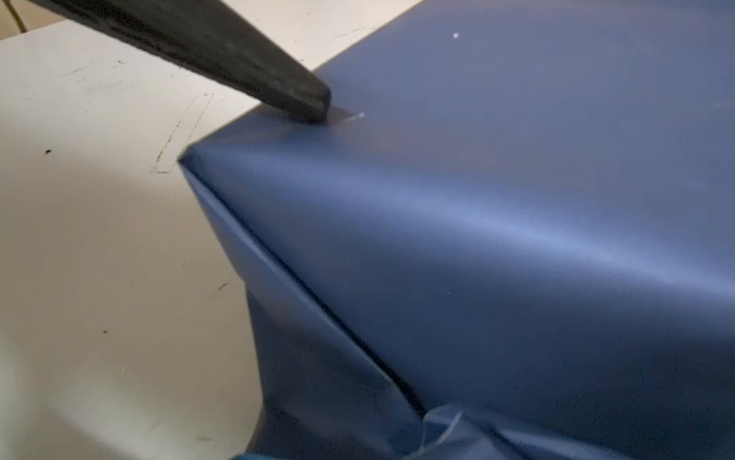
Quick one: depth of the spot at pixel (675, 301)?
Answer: 5.7 cm
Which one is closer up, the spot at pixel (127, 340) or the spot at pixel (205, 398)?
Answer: The spot at pixel (205, 398)
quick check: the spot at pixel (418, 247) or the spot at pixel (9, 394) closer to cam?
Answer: The spot at pixel (418, 247)
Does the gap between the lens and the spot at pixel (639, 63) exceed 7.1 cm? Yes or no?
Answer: Yes
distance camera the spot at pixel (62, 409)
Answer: 17.5 cm
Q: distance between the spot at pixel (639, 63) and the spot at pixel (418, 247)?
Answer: 7.4 cm
